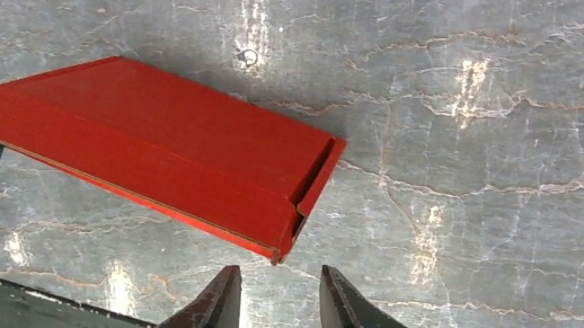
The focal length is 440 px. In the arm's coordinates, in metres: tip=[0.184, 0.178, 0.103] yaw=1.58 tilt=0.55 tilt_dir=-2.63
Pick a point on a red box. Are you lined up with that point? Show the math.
Red box: pixel (233, 168)
Going straight down, the gripper lands at: (329, 190)
Offset right in the image ≈ -0.024 m
Offset up in the image ≈ 0.029 m
Image right, in the arm's axes = (cos(yaw), sin(yaw)) = (cos(1.58), sin(1.58)) = (-0.009, 1.000)
Image up, in the arm's axes = (-sin(yaw), cos(yaw)) = (-1.000, -0.009)
Move = offset right * image right + offset up * image up = -0.024 * (-0.009, 1.000) + 0.029 * (-1.000, -0.009) = (-0.029, -0.024) m
New position = tip + move = (0.184, 0.178) + (-0.029, -0.024) = (0.155, 0.154) m
Length of the move = sqrt((-0.029)^2 + (-0.024)^2) = 0.038 m
Lined up (within 0.02 m)? 0.038 >= 0.02, so no
